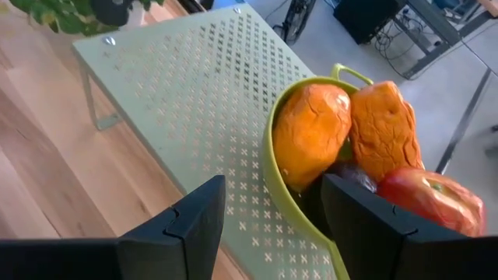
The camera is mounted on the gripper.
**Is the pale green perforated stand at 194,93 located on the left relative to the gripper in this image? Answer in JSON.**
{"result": true}

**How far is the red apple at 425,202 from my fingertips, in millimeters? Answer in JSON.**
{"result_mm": 86}

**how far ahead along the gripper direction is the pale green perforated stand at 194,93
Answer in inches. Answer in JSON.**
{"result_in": 6.0}

